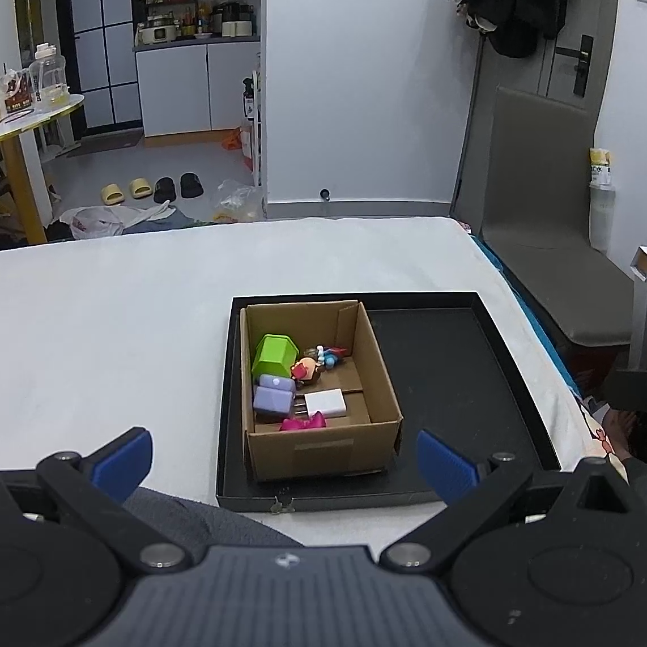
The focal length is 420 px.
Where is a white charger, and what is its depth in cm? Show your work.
Position in the image: (326, 405)
Edges: (307, 407), (344, 402)
Apparent span = √((344 - 307)² + (407 - 402)²) = 37 px
Physical span ≈ 4.7 cm
Distance = focal length · physical span / apparent span = 420 · 4.7 / 37 = 53.4 cm
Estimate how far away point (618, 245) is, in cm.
92.3
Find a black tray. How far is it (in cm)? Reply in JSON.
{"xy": [438, 373], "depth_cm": 58.9}
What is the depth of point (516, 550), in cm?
5.5
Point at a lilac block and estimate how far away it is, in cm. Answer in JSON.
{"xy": [273, 396], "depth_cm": 49.4}
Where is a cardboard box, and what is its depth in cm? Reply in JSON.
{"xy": [324, 452], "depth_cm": 41.2}
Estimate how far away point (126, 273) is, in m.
0.775
